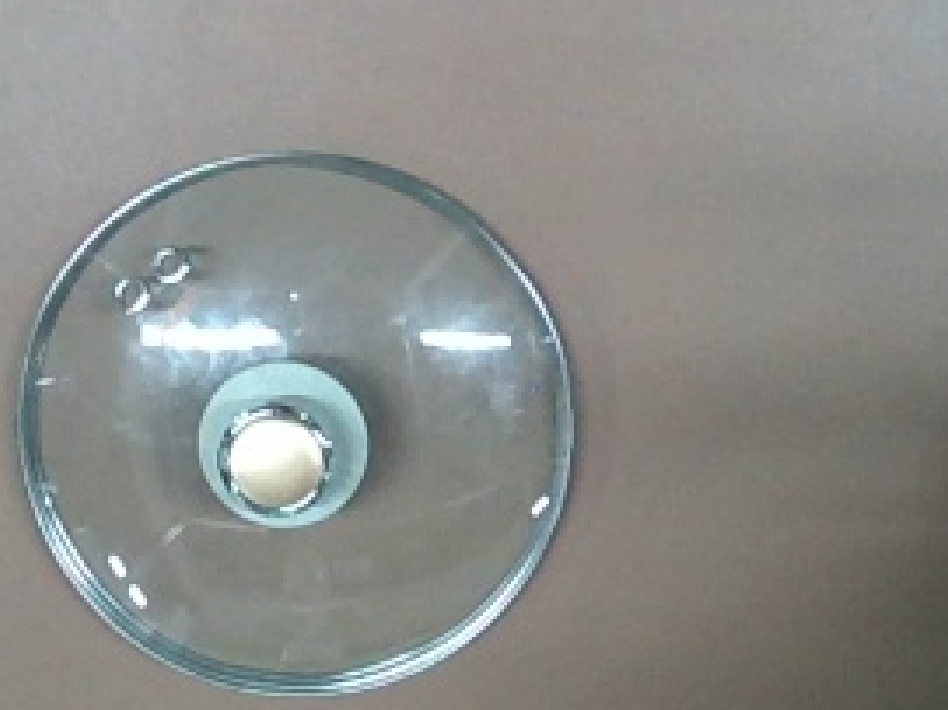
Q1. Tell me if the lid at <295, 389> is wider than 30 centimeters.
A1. No

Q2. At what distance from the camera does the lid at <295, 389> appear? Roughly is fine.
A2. 56 centimeters

